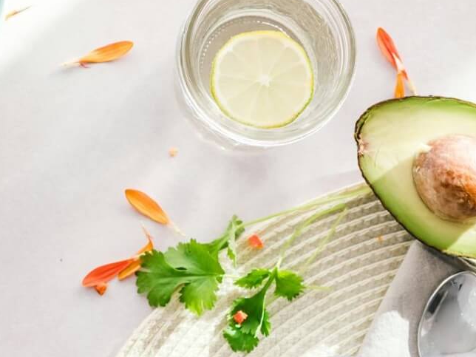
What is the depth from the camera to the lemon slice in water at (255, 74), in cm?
91.0
